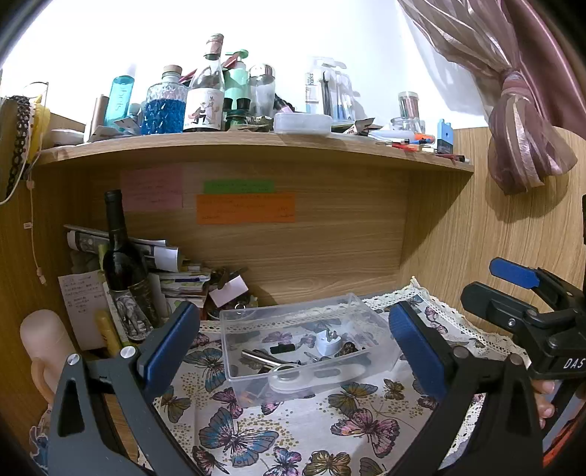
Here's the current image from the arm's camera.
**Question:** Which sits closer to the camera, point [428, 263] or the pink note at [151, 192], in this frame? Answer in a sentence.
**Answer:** For point [428, 263] versus the pink note at [151, 192], closer to the camera is the pink note at [151, 192].

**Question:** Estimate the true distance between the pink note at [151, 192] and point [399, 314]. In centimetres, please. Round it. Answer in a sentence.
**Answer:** A string stretched from the pink note at [151, 192] to point [399, 314] would measure 47 centimeters.

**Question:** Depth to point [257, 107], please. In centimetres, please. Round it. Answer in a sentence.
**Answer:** The z-distance from the camera to point [257, 107] is 32 centimeters.

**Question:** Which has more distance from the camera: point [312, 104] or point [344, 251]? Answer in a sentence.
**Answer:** In terms of distance to the camera, between point [344, 251] and point [312, 104] the larger belongs to point [344, 251].

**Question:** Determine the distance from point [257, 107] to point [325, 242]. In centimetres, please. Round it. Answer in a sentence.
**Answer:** Measured point to point, point [257, 107] and point [325, 242] are 33 centimeters apart.

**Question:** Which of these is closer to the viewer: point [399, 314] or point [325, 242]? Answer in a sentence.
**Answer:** When point [399, 314] and point [325, 242] are compared by distance to the camera, the closer is point [399, 314].

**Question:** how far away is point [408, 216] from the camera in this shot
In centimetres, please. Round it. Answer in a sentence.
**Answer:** The depth of point [408, 216] is 57 centimeters.

